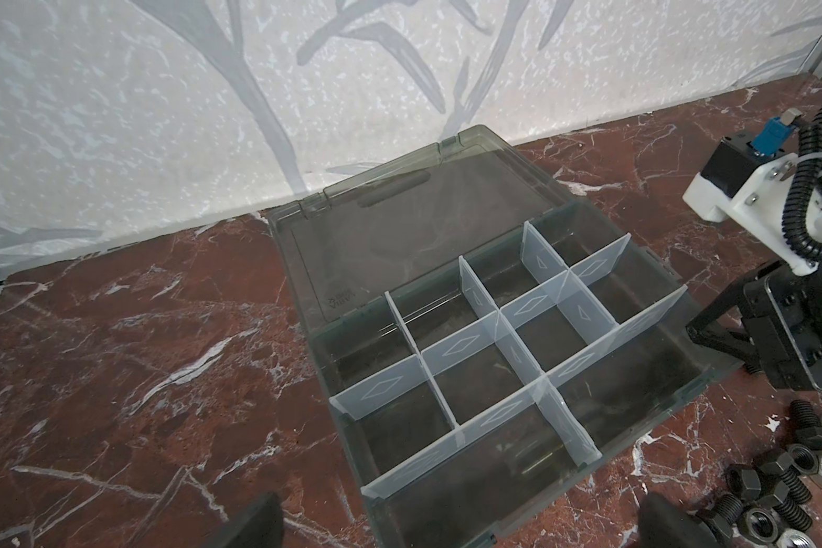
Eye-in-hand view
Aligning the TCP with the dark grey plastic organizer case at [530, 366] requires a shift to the right.
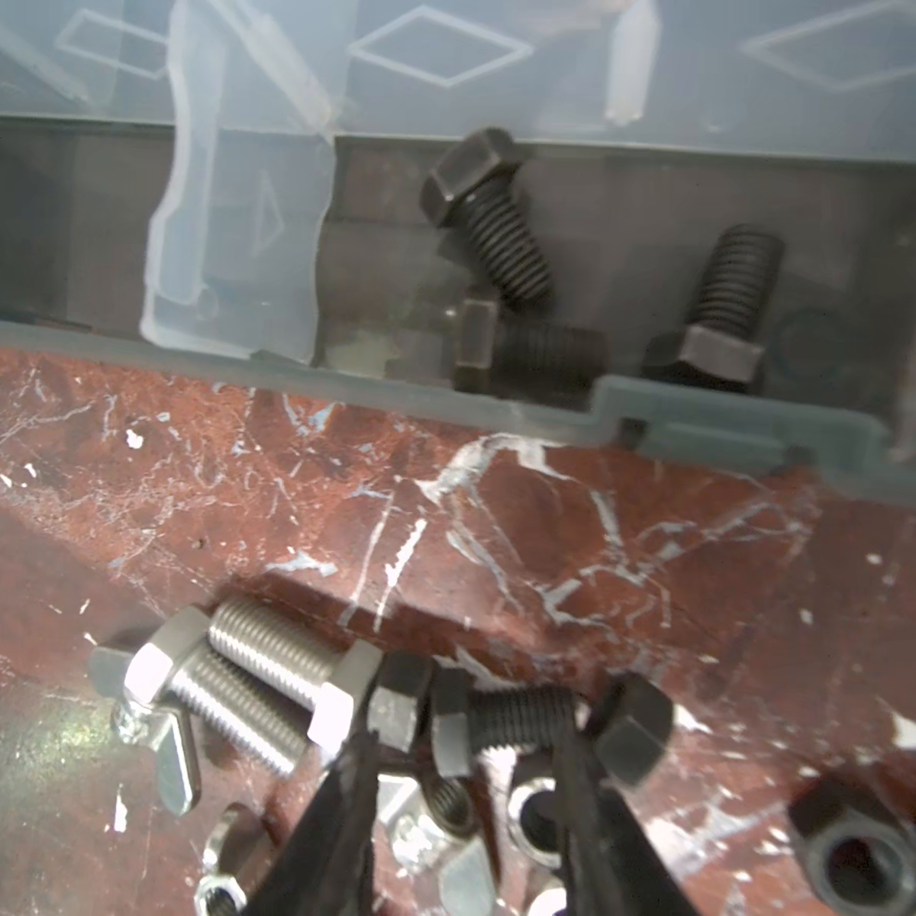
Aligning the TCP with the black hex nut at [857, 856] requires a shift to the right.
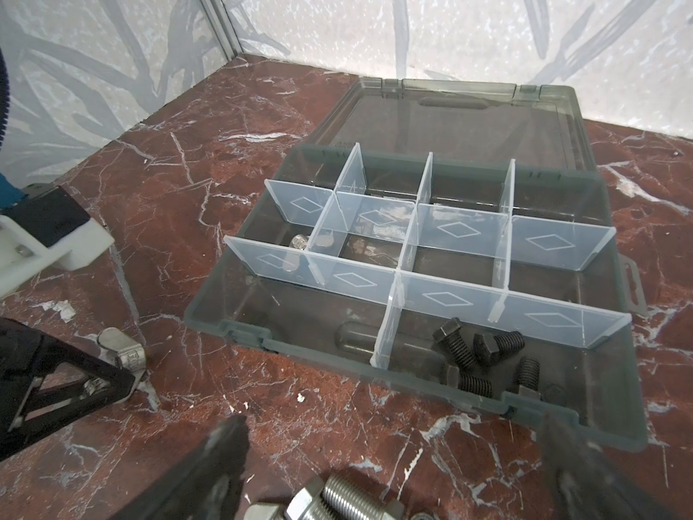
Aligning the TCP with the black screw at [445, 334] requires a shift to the right.
